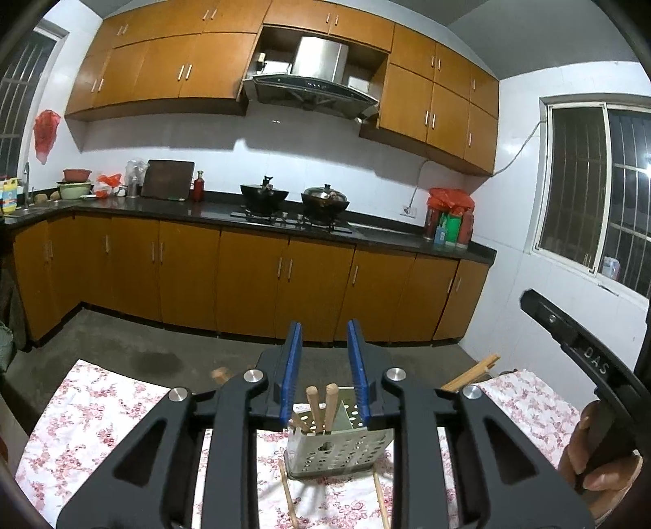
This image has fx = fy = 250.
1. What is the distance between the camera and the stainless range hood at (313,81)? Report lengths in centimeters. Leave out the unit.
117.8
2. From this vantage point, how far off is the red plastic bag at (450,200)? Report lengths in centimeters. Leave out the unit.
182.7
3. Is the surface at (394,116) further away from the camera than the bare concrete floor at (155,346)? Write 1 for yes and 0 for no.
1
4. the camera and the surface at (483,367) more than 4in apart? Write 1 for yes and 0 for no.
1
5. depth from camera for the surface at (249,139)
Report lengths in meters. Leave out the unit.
1.612
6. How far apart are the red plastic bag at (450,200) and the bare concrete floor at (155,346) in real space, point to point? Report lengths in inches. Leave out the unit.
92.8
